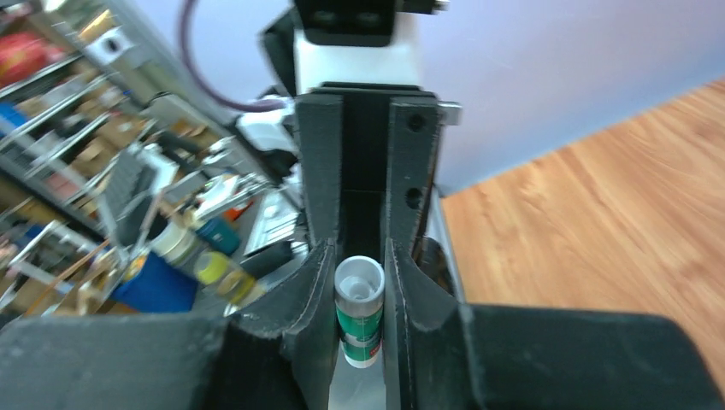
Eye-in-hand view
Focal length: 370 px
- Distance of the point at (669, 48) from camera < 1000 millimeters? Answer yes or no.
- Yes
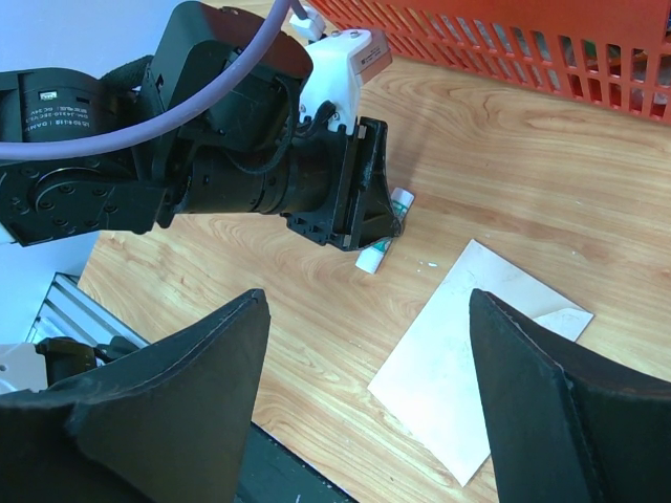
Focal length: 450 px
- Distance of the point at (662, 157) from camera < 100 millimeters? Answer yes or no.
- No
